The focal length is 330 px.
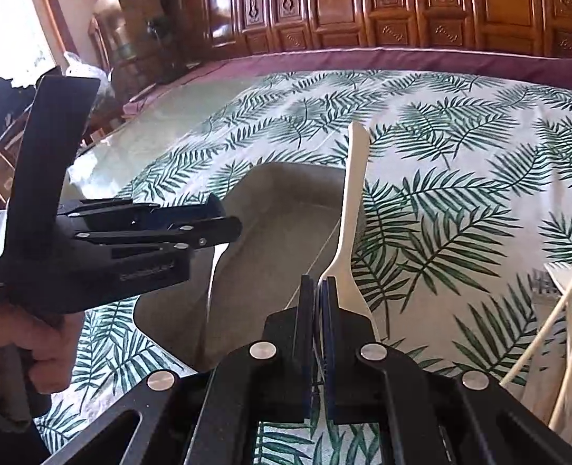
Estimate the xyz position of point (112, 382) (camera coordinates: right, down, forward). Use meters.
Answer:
(-0.164, 0.142, 0.249)

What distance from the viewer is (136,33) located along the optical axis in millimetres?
1523

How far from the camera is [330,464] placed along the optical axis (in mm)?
167

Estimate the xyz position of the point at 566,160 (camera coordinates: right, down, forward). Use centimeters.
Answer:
(33.6, -8.1, 27.5)

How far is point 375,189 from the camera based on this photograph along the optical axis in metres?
0.34

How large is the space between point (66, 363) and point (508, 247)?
34.4cm

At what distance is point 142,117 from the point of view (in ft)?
2.71

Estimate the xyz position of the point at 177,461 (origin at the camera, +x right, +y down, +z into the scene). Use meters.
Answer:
(-0.026, 0.053, 0.058)

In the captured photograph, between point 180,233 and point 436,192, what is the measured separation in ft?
0.83

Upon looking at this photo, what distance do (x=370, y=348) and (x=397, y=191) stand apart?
272 millimetres

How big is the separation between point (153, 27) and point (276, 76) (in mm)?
1288

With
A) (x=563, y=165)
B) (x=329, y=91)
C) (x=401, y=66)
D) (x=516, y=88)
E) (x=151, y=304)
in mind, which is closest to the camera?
(x=151, y=304)

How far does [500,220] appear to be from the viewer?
0.26 m

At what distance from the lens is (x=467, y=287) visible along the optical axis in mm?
225

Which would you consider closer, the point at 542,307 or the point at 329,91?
the point at 542,307

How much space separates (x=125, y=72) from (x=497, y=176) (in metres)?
1.86

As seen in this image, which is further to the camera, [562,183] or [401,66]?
[401,66]

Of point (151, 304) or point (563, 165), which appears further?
point (563, 165)

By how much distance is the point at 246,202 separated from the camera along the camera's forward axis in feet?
1.07

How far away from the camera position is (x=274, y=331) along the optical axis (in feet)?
0.31

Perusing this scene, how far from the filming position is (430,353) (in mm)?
200

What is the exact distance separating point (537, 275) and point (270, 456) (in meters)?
0.24

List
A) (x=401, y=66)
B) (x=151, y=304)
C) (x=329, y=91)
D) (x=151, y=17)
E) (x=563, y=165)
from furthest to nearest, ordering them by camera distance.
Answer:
(x=151, y=17)
(x=401, y=66)
(x=329, y=91)
(x=563, y=165)
(x=151, y=304)
